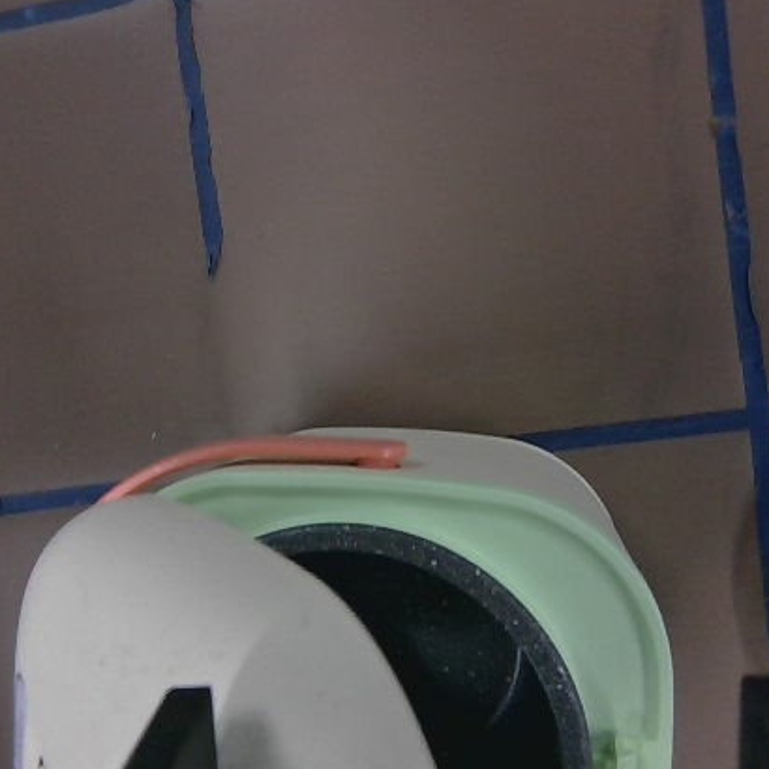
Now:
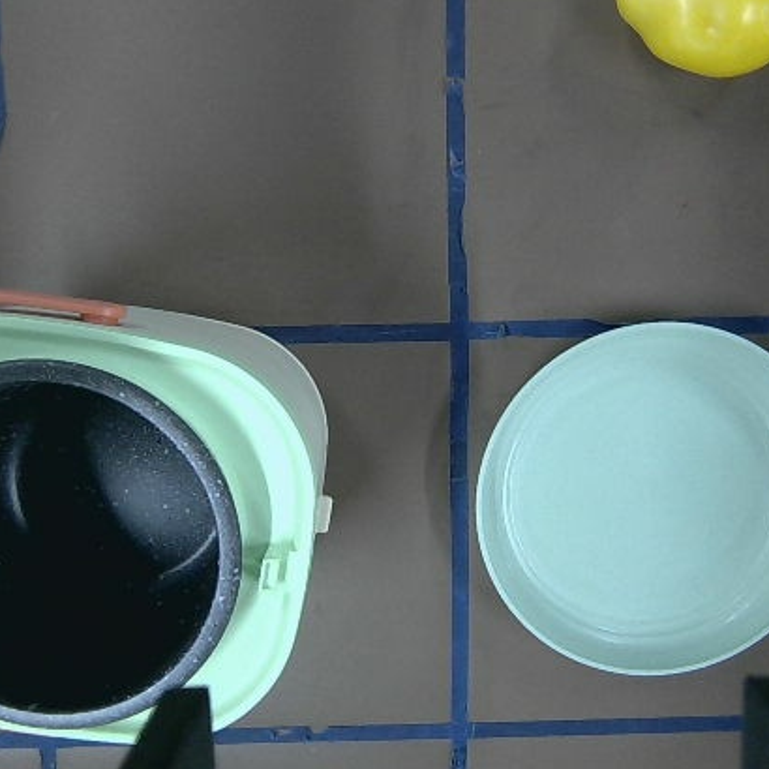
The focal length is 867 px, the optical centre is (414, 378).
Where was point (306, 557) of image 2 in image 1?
[668, 749]
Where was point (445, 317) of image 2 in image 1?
[739, 402]
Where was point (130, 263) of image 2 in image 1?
[365, 377]
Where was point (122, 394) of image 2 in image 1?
[434, 563]
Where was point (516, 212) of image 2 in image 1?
out of view
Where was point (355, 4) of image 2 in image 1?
[595, 53]
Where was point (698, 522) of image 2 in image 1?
out of view
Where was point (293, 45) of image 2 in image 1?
[528, 111]
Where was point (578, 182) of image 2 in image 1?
out of view
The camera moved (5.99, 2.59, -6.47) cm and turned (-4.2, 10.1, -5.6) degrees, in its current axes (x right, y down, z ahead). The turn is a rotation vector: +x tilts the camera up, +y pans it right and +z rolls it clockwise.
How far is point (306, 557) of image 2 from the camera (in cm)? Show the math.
Same point in image 1: (668, 749)
Lens distortion: small
Without the rotation = (668, 749) rotated by (4.2, -10.1, 5.6) degrees = (472, 680)
Disparity in x = 472 - 306 = 166 px
Pixels from centre = 472 - 414 = 58 px
Depth = (focal length × move right - pixels from centre × move ahead) / disparity = (867 × 5.99 - 58 × (-6.47)) / 166 = (5193.33 - (-375.26)) / 166 = 5568.59 / 166 = 33.5 cm
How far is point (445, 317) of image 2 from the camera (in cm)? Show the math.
Same point in image 1: (739, 402)
Lens distortion: small
Without the rotation = (739, 402) rotated by (4.2, -10.1, 5.6) degrees = (573, 362)
Disparity in x = 573 - 445 = 128 px
Pixels from centre = 573 - 414 = 159 px
Depth = (focal length × move right - pixels from centre × move ahead) / disparity = (867 × 5.99 - 159 × (-6.47)) / 128 = (5193.33 - (-1028.73)) / 128 = 6222.06 / 128 = 48.6 cm
